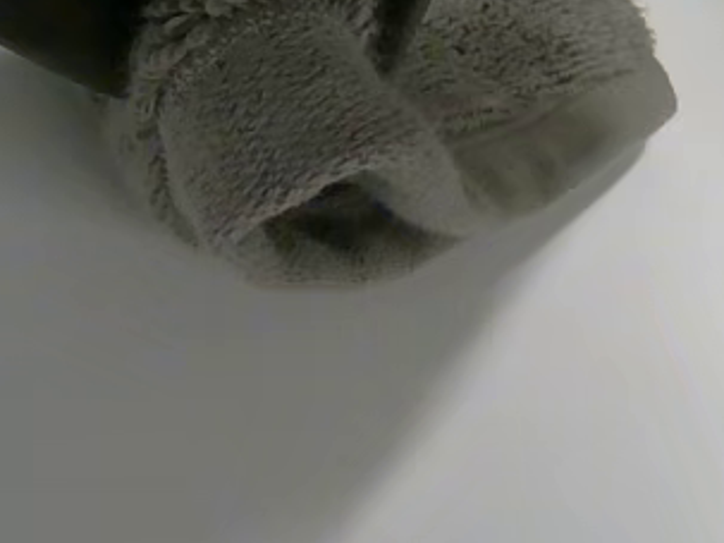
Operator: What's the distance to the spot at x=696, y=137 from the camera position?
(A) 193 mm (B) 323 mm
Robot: B
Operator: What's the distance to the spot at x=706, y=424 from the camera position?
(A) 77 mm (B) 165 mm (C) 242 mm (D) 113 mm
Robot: C
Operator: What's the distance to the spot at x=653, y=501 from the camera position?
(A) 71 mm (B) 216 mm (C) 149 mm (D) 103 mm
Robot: B
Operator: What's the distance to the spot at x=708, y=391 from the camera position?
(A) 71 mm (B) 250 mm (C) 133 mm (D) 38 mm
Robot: B
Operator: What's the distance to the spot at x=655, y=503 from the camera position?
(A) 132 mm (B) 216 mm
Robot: B
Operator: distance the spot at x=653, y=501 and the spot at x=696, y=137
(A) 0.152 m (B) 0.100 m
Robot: A
